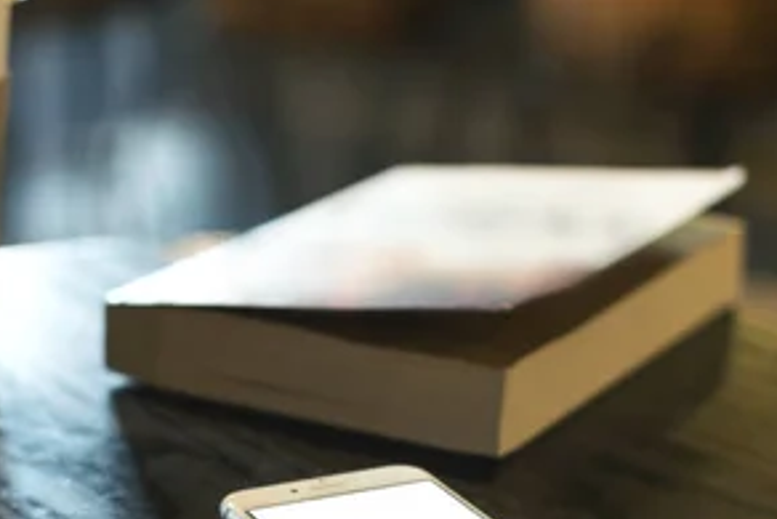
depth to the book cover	96 centimetres
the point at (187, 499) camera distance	86 centimetres
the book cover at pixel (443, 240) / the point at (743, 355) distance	11 centimetres
